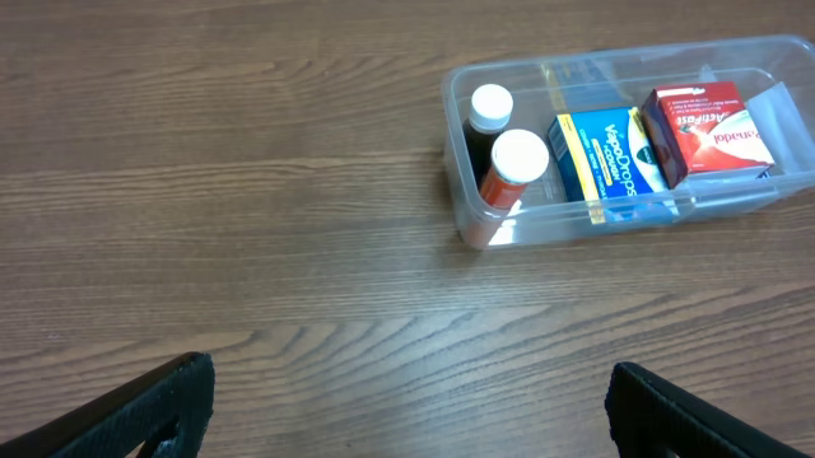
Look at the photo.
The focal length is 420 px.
which one closer to camera, the white cap at <490, 103> or the red box at <706, 139>?
the white cap

How broad is the white cap at <490, 103>, in centimeters?
roughly 2.7 cm

The container at <558, 84> is how far from the camera, in centimeters?
roughly 35.3 cm

